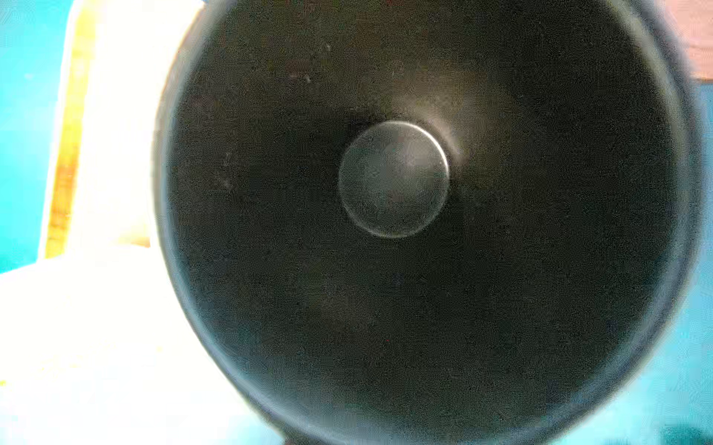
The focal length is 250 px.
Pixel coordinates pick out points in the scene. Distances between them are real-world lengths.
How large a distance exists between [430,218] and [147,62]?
182mm

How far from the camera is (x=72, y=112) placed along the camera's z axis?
0.494 ft

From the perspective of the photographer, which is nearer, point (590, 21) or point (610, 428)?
point (590, 21)

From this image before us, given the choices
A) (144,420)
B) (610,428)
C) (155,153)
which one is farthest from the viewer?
(144,420)

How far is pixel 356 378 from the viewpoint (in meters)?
0.053

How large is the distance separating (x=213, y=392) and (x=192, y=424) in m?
0.034

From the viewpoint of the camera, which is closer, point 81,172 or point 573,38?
point 573,38

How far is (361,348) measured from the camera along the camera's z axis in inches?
2.42

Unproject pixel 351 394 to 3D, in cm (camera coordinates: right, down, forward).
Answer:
(-0.1, 3.5, 4.9)

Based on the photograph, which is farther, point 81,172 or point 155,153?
point 81,172

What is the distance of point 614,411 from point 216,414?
0.263 meters

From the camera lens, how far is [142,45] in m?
0.145

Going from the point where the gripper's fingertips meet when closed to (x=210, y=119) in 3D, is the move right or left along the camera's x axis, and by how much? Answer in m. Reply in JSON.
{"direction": "left", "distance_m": 0.028}

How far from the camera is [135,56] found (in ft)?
0.480

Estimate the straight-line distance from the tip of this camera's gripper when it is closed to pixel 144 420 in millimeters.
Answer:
215

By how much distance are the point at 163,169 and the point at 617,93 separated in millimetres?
83

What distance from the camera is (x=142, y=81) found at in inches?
5.83

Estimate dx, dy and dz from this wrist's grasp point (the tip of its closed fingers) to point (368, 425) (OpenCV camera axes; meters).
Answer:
(0.003, -0.014, -0.050)

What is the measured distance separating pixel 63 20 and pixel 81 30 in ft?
0.074

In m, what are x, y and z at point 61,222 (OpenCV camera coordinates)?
(-0.198, 0.011, 0.166)

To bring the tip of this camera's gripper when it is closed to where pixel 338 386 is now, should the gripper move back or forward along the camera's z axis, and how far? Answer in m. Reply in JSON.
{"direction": "back", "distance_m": 0.045}

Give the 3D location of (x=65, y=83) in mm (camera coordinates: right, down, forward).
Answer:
(-170, -66, 145)

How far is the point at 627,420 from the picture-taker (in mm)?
152

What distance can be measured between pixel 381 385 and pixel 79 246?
22.8 cm

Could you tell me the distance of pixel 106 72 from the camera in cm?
14.9

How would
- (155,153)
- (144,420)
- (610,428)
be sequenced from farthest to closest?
(144,420) > (610,428) > (155,153)

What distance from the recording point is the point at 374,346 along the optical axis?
0.063 metres
